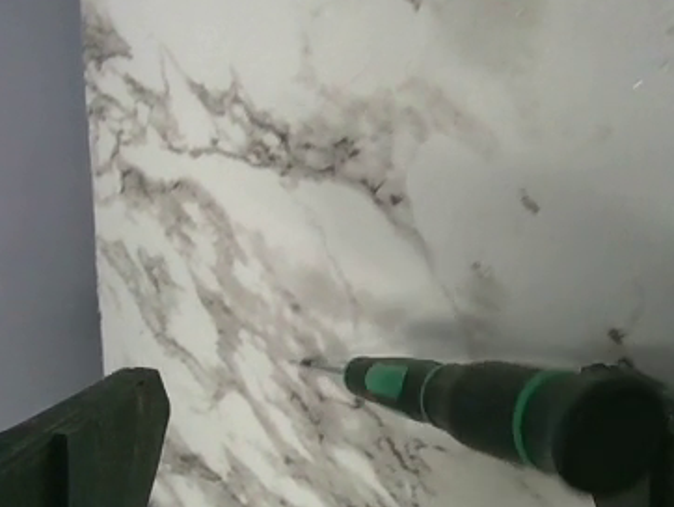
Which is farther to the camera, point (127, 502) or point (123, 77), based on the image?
point (123, 77)

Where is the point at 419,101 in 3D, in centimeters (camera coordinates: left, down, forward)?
(-2.0, -3.5, 17.2)

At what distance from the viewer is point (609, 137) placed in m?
0.14

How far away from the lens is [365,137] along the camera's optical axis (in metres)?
0.19

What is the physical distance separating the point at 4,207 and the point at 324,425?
22.6 cm

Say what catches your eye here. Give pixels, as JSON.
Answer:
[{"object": "green-and-black screwdriver", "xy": [499, 403]}]

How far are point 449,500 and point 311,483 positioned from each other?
67 mm

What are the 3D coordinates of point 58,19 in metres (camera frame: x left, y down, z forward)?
(0.128, -0.108, 0.354)

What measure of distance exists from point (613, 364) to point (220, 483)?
0.20m

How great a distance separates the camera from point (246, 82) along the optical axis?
0.23 meters

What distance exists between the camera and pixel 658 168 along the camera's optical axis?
0.13 meters

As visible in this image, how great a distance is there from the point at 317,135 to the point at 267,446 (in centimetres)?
12.3

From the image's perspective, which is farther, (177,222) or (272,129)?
(177,222)

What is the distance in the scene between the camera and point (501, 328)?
169 millimetres

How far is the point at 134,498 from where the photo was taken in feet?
0.44

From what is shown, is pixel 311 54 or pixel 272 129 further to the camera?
pixel 272 129

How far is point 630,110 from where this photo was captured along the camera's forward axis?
132 mm

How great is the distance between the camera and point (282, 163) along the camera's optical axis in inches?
8.69
